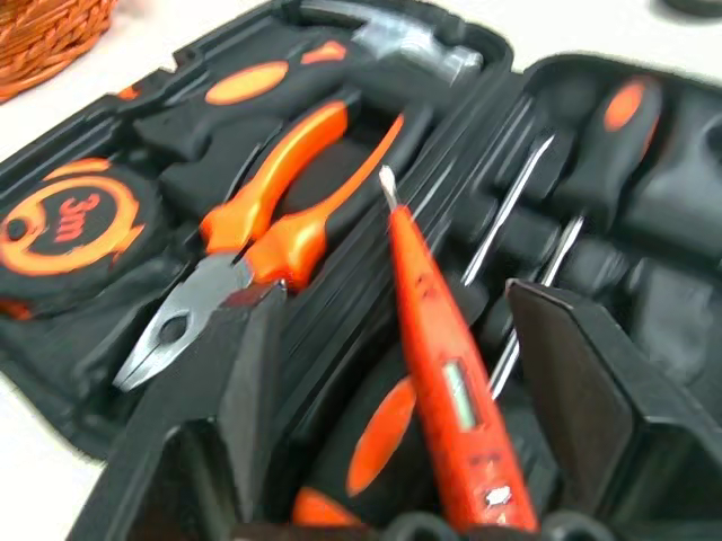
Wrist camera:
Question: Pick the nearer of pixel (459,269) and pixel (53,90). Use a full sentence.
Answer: Out of pixel (459,269) and pixel (53,90), closest to the camera is pixel (459,269).

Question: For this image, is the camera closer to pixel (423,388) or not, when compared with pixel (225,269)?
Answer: yes

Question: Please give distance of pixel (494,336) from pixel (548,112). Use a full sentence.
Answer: The estimated distance from pixel (548,112) to pixel (494,336) is 11.6 cm.

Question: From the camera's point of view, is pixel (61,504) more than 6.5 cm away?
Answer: yes

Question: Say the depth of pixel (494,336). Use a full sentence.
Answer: By my estimate, pixel (494,336) is 12.8 cm from the camera.

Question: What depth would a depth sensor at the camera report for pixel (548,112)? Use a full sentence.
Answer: From the viewpoint of this photo, pixel (548,112) is 19.0 cm away.

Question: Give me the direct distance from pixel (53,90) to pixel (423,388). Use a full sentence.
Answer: distance from pixel (53,90) to pixel (423,388) is roughly 25.4 cm

